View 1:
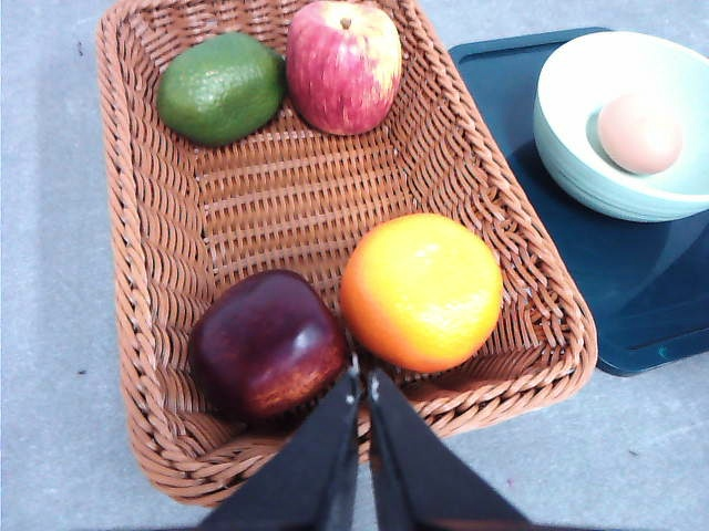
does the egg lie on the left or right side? right
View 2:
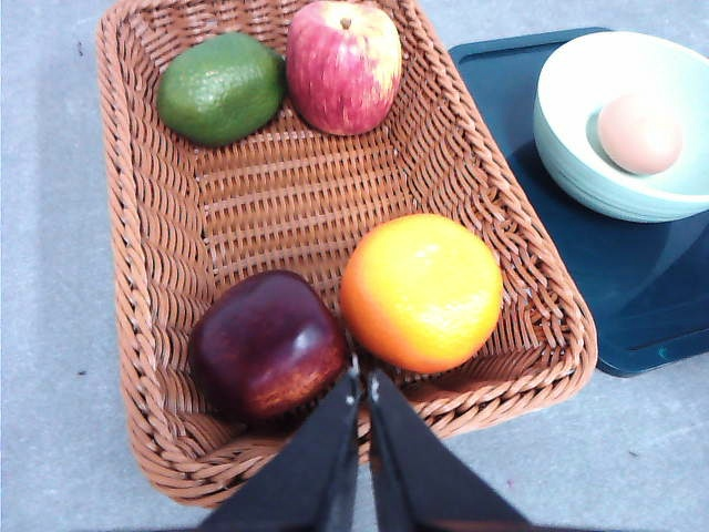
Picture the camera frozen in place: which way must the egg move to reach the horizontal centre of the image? left
